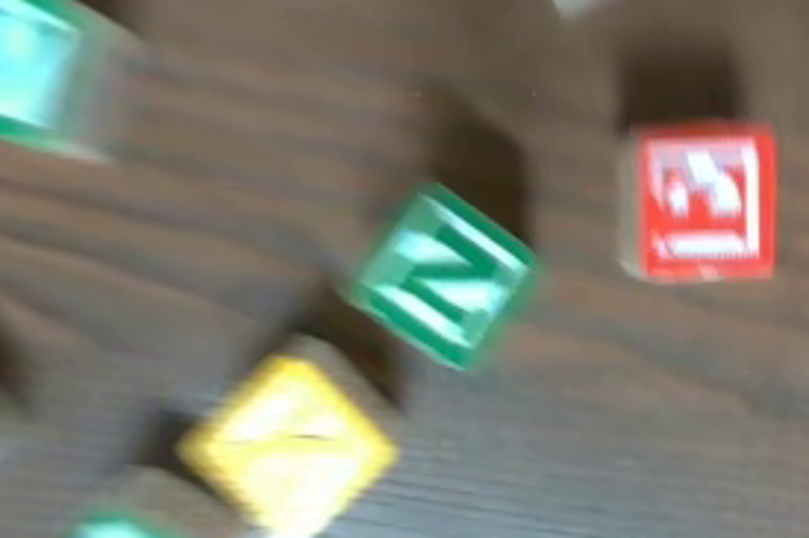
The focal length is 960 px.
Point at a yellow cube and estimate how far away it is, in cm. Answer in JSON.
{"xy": [289, 448], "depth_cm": 20.2}
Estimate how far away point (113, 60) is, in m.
0.209
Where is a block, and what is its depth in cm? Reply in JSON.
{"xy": [448, 277], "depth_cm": 20.0}
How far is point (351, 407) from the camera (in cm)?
20.5
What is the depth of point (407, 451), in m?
0.235
